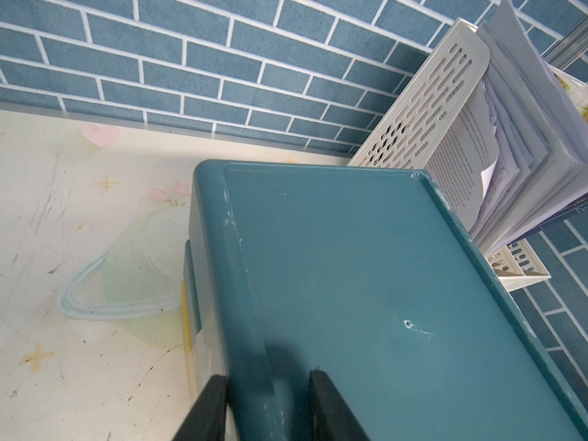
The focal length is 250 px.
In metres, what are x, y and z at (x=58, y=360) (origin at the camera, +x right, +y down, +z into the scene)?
(-0.242, 0.134, 0.222)

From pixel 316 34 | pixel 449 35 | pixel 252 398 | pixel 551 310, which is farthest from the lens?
pixel 551 310

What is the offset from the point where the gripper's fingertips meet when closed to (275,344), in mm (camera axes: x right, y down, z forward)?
(2, -9, 4)

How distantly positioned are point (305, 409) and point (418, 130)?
15.53 inches

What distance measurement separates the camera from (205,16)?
0.348 metres

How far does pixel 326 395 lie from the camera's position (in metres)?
0.076

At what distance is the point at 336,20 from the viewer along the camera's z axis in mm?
398

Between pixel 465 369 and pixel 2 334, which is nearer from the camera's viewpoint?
pixel 465 369

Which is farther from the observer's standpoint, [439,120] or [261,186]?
[439,120]

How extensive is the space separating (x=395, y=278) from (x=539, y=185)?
206 millimetres

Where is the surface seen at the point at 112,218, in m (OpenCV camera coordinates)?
(-0.249, -0.003, 0.315)

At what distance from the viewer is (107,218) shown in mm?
312

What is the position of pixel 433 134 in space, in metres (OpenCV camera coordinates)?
(0.187, -0.109, 0.365)

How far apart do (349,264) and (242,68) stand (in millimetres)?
397

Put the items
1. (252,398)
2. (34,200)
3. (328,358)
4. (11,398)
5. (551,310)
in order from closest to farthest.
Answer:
(252,398), (328,358), (11,398), (34,200), (551,310)

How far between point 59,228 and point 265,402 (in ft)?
1.165

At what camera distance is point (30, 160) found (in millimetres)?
308

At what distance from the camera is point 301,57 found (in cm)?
42.8

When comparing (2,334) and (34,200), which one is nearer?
(2,334)

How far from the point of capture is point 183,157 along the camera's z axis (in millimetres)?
416

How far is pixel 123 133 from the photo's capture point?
38.9 centimetres

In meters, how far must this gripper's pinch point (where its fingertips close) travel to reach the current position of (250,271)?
0.039

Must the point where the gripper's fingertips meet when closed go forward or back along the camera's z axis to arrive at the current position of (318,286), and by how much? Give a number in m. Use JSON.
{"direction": "forward", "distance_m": 0.028}

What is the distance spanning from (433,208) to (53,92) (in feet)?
1.789

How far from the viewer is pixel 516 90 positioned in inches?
10.83

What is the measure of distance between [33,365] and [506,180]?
502mm

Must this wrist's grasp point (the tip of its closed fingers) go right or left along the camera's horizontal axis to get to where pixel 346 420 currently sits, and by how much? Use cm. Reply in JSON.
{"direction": "right", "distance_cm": 2.4}
